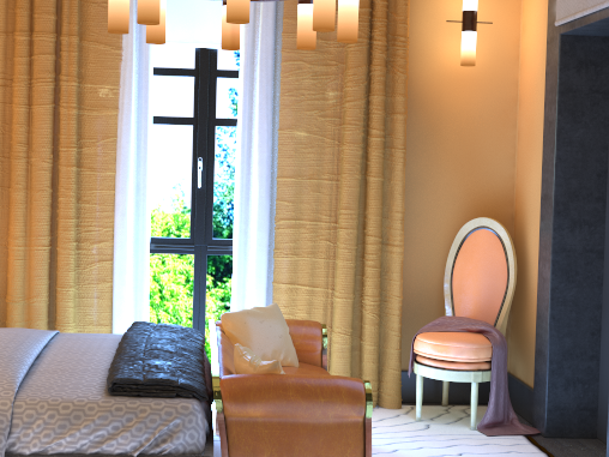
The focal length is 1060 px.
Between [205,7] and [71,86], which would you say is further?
[205,7]

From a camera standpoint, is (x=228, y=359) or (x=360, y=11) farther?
(x=360, y=11)

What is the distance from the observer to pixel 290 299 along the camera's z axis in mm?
6279

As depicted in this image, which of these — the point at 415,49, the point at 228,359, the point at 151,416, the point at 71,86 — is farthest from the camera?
the point at 415,49

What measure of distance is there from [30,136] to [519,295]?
302 cm

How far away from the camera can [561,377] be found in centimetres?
577

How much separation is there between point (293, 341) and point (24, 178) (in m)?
1.83

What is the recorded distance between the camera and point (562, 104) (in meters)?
5.68

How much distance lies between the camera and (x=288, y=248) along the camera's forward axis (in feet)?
20.5

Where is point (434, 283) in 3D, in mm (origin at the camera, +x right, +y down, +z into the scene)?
(789, 333, 6499)

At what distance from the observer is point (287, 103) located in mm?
6190

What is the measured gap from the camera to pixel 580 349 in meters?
5.77

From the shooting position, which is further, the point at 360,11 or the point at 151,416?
the point at 360,11

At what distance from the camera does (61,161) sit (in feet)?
19.8

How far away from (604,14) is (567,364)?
1.89 meters

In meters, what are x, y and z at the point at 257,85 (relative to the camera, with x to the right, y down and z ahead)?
(-0.28, -0.84, 6.19)

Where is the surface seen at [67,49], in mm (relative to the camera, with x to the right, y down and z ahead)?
(-1351, -1019, 6000)

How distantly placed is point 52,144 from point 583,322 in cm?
311

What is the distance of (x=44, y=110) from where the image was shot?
5.98 metres

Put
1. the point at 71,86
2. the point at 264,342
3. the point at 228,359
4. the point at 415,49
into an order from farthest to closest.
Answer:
the point at 415,49 → the point at 71,86 → the point at 264,342 → the point at 228,359

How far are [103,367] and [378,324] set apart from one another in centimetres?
224

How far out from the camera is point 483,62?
6.44m

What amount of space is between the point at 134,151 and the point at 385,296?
5.59 ft
